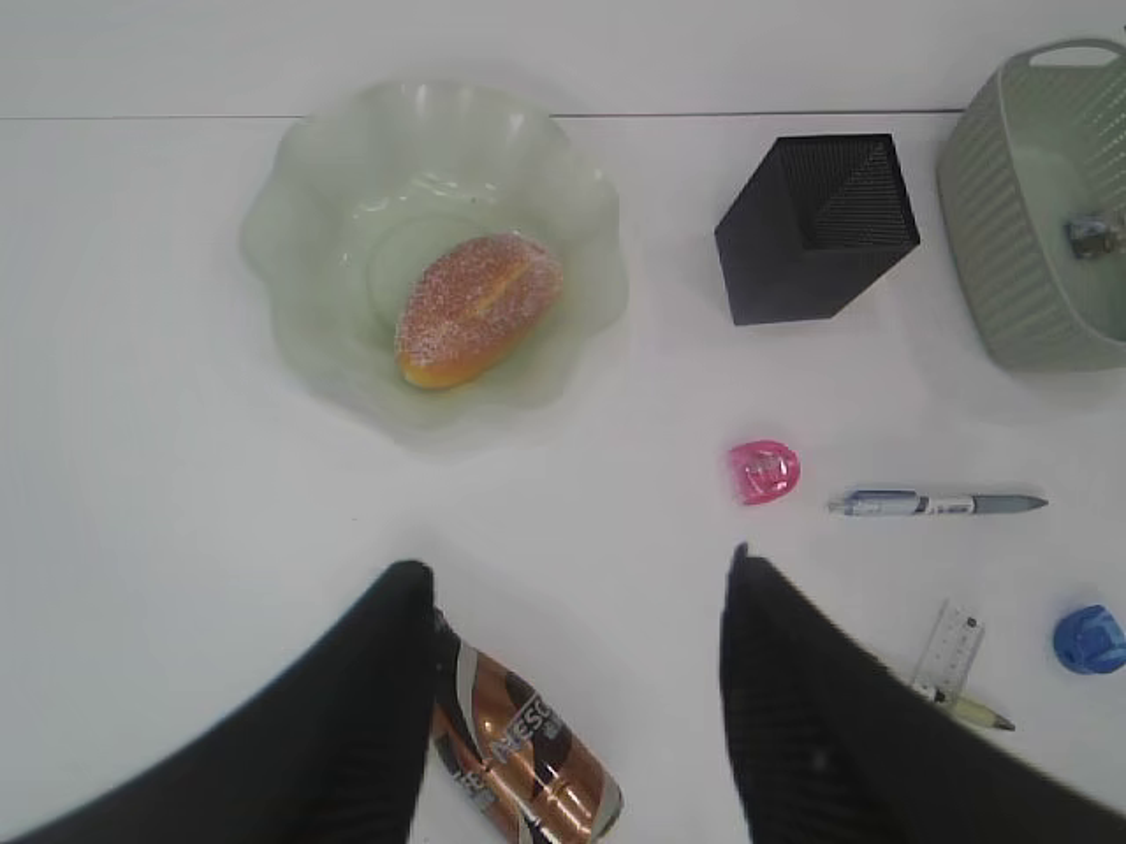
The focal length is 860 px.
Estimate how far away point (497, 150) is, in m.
0.541
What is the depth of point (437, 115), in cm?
52.9
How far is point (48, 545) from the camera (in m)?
0.461
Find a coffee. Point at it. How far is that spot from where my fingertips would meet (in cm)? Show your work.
Where the fingertips would meet: at (580, 620), depth: about 12.0 cm
Coffee: at (525, 756), depth: about 41.4 cm
Forward = object depth - fingertip depth = 41.4 - 12.0 = 29.4 cm
Right of the fingertips: about -2.1 cm
Down from the fingertips: about 14.2 cm
Total distance = sqrt(forward^2 + right^2 + down^2) = sqrt(29.4^2 + (-2.1)^2 + 14.2^2) = 32.7 cm
